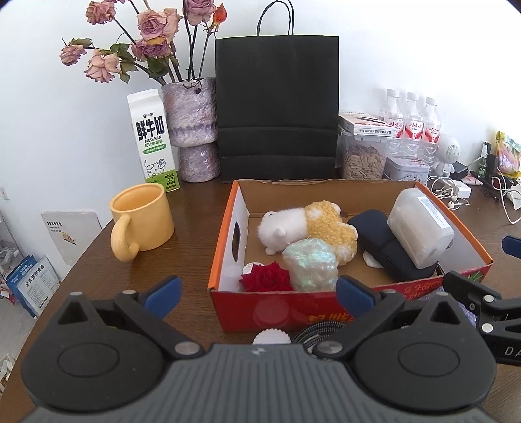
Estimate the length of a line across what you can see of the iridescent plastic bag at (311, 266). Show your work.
True span ≈ 5.3 cm
Endpoints: (289, 273), (336, 259)
Span in pixels = √((336 - 289)² + (273 - 259)²) = 49 px
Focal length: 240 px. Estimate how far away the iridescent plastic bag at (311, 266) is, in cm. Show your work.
Distance = focal length × true span / span in pixels = 240 × 5.3 / 49 = 26.0 cm
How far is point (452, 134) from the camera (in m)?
0.52
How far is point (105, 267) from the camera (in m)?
0.32
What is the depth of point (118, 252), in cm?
29.1
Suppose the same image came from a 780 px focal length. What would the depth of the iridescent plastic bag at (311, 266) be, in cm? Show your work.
Distance = focal length × true span / span in pixels = 780 × 5.3 / 49 = 84.4 cm
